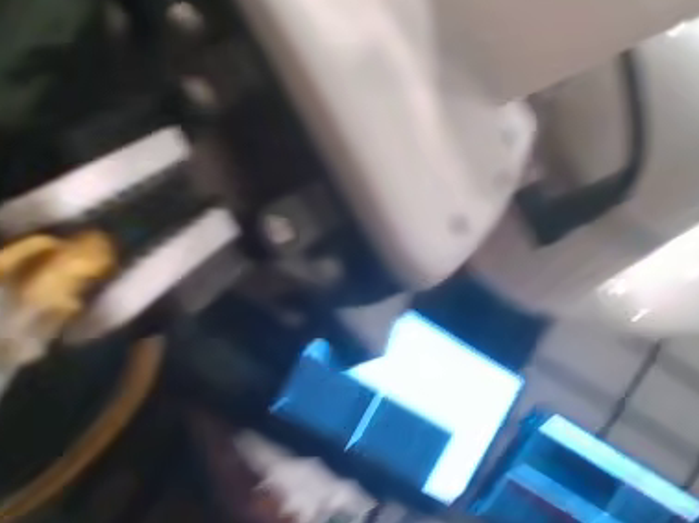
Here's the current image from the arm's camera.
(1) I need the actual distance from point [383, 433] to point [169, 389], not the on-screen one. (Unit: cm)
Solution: 53
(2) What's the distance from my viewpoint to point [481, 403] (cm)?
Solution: 245
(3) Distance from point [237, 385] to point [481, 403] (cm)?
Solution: 54
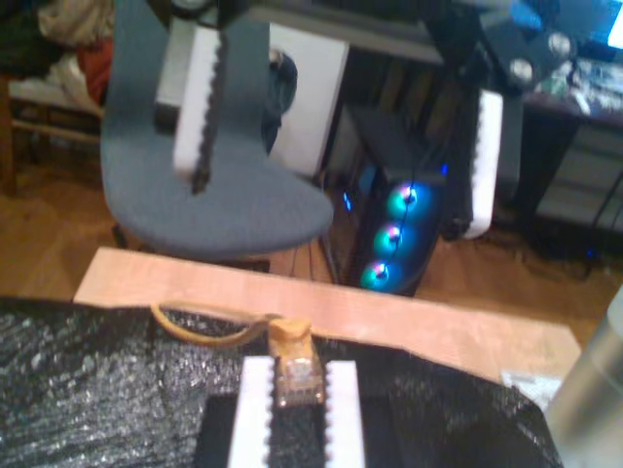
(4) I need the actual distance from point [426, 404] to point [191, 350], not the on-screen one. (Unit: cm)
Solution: 20
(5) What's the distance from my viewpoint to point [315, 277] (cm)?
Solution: 213
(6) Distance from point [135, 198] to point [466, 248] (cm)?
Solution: 167
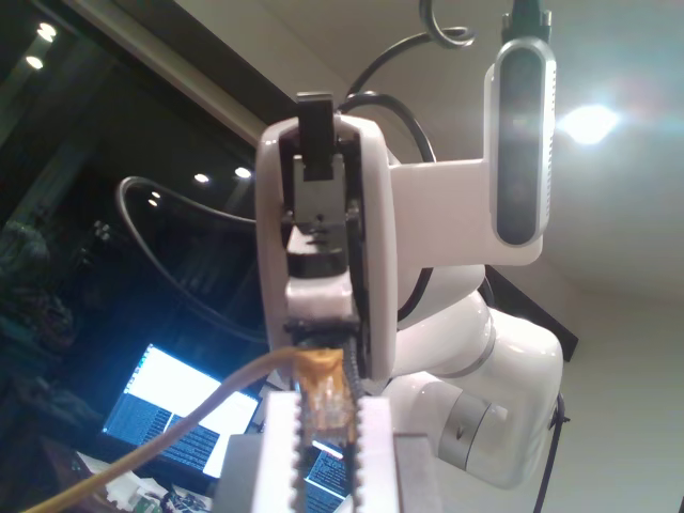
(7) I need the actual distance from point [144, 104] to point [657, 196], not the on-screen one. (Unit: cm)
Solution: 217
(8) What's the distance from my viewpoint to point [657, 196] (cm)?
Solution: 271
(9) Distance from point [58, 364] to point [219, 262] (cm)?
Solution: 89
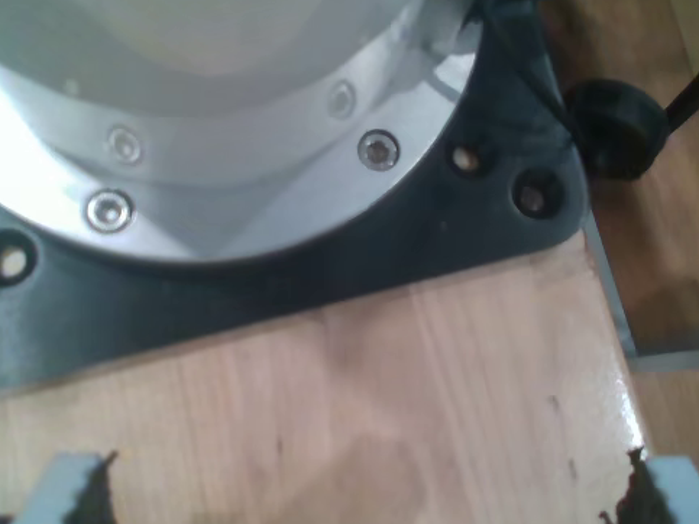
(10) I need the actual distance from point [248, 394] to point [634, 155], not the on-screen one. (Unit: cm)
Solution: 11
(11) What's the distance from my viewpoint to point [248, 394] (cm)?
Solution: 19
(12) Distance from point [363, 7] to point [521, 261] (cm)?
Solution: 9
